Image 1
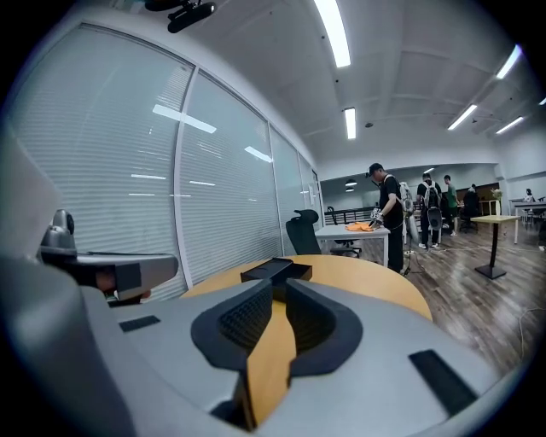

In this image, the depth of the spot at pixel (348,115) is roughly 2.00m.
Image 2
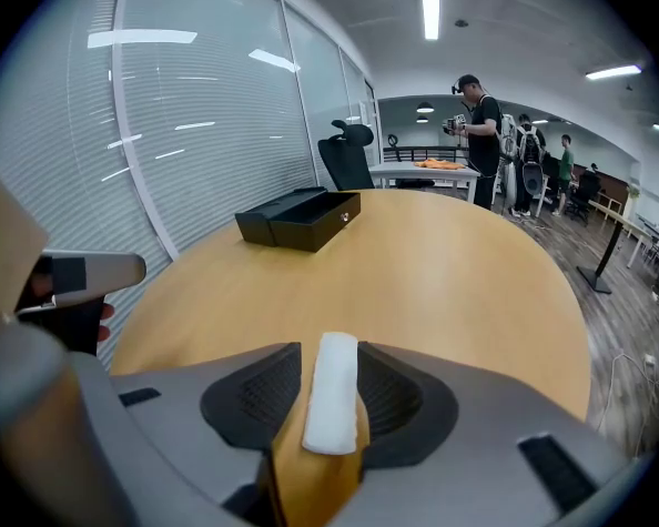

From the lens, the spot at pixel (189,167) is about 0.46m away.
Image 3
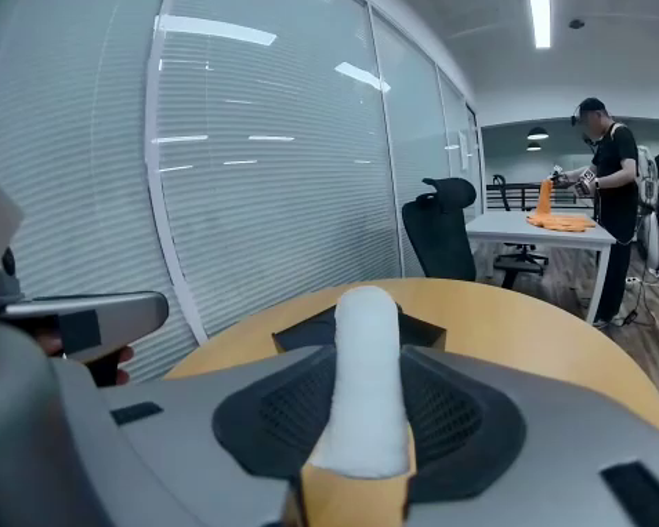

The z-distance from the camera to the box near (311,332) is 0.40m.
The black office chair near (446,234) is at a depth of 0.82m.
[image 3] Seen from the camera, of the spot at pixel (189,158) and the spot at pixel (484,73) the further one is the spot at pixel (484,73).
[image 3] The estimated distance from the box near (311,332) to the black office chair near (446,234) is 0.74m.
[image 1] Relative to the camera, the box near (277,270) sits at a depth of 0.55m.
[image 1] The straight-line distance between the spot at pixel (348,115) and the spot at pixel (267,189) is 2.43m.
